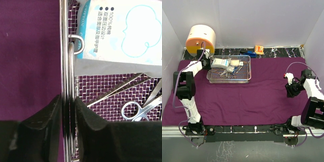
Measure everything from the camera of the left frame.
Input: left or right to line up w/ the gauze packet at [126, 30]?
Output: Right
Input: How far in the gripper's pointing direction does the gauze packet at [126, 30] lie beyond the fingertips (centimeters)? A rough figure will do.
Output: Approx. 4 cm
